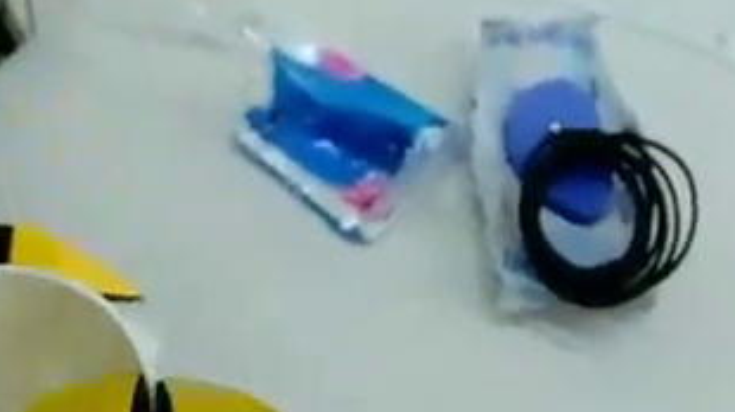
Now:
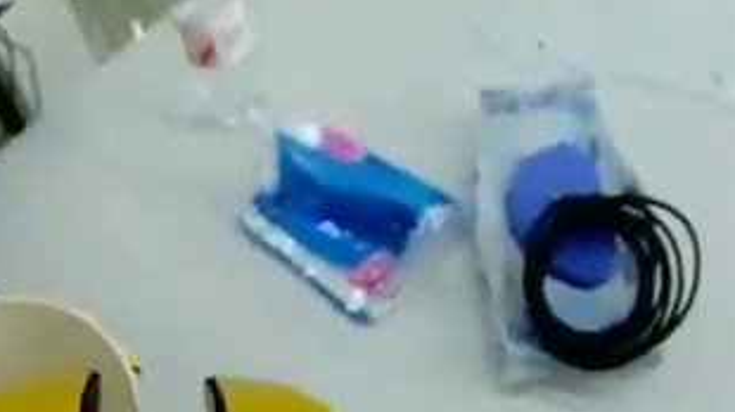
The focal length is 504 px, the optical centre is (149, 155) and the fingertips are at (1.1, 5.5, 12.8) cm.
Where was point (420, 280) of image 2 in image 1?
[416, 202]
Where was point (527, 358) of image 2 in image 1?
[523, 288]
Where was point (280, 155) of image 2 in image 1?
[276, 71]
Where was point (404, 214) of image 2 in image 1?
[400, 134]
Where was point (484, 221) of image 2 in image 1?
[481, 147]
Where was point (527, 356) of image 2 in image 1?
[523, 286]
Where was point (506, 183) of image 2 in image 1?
[503, 111]
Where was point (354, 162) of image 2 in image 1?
[352, 81]
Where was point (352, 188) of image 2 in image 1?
[349, 106]
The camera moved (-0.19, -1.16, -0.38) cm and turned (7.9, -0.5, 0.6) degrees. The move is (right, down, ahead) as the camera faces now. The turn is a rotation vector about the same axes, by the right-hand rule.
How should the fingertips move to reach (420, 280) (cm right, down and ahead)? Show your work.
In image 1: (416, 202)
Lens distortion: too large to triangulate
Depth ~ 25.8 cm
Right of the camera ~ 15.9 cm
Down from the camera ~ 7.3 cm
Offset = (right, down, depth) - fingertips = (15.9, 7.3, 25.8) - (1.1, 5.5, 12.8) = (14.8, 1.8, 13.0) cm
Between the fingers? no
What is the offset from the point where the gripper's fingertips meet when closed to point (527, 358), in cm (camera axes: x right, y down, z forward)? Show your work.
In image 1: (523, 288)
Lens distortion: too large to triangulate
Depth ~ 17.9 cm
Right of the camera ~ 18.4 cm
Down from the camera ~ 9.9 cm
Offset = (right, down, depth) - fingertips = (18.4, 9.9, 17.9) - (1.1, 5.5, 12.8) = (17.3, 4.4, 5.1) cm
Between the fingers? no
